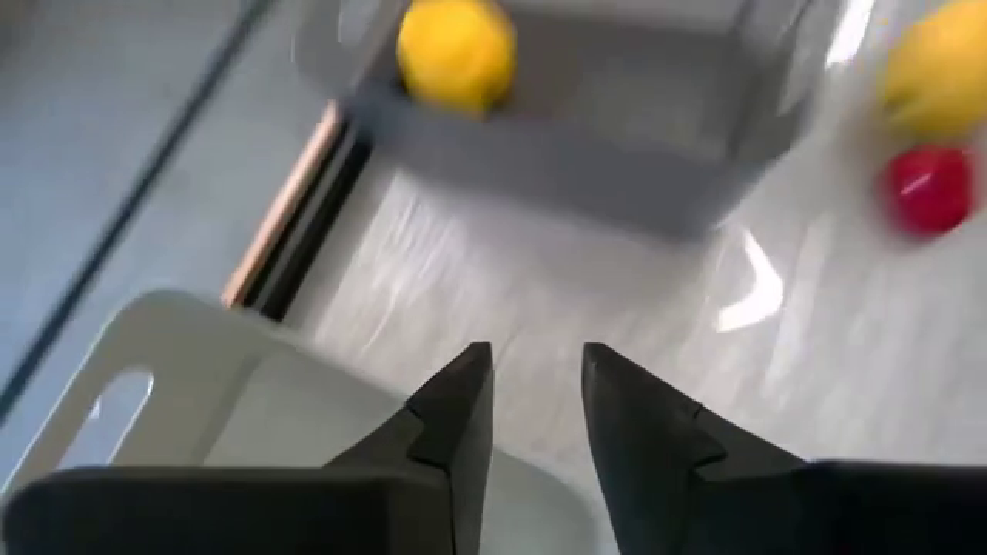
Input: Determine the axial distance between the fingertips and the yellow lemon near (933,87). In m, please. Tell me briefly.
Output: Looks like 0.105 meters.
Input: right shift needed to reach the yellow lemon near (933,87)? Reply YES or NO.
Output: YES
